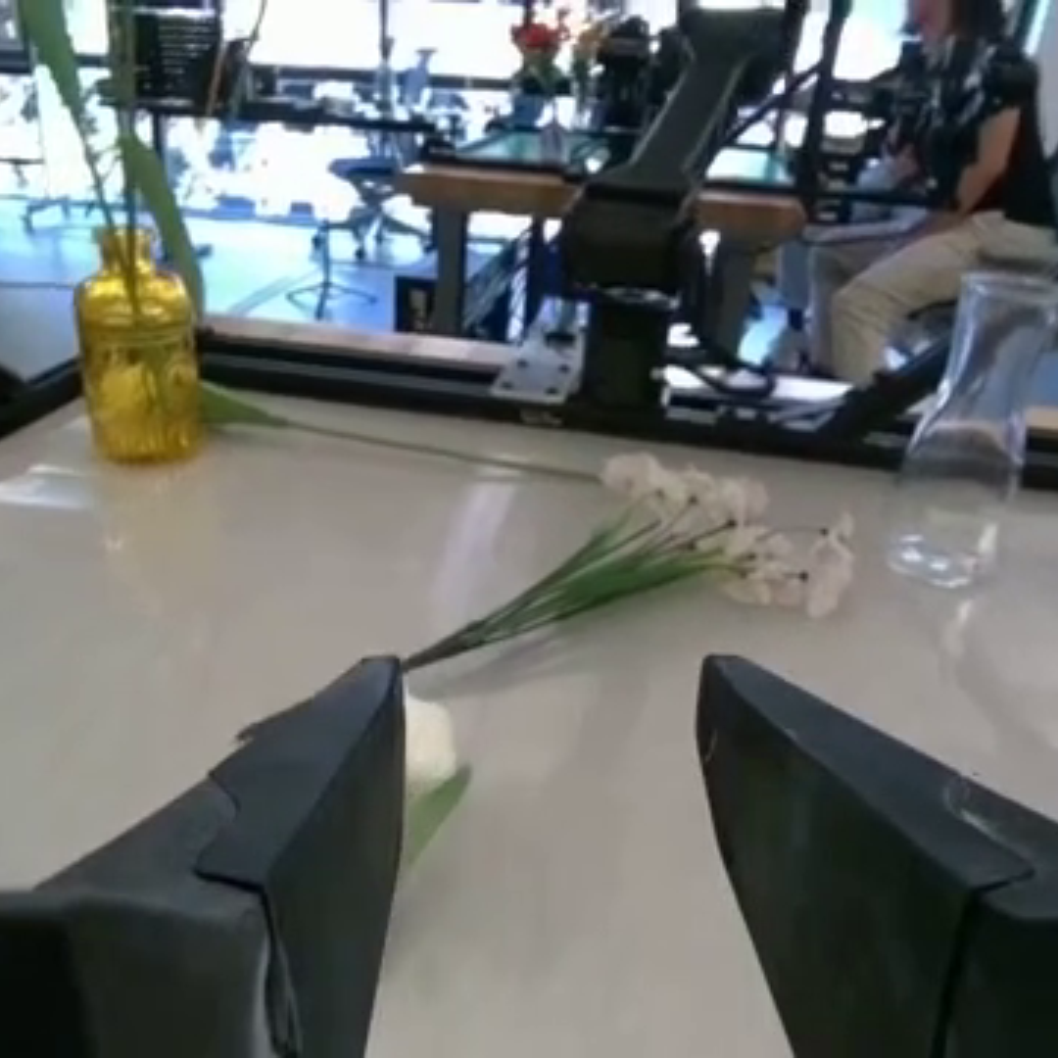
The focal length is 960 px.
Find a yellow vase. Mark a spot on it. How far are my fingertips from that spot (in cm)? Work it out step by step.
Where the fingertips would meet: at (553, 704), depth ≈ 11.0 cm
Yellow vase: at (139, 362), depth ≈ 52.3 cm
Ahead = object depth - fingertip depth = 52.3 - 11.0 = 41.3 cm
Right of the fingertips ≈ -18.9 cm
Down from the fingertips ≈ -11.6 cm
Total distance = sqrt(ahead^2 + right^2 + down^2) = sqrt(41.3^2 + (-18.9)^2 + (-11.6)^2) = 46.9 cm
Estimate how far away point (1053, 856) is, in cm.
6.2
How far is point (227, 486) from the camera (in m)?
0.528
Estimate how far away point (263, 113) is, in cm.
380.9
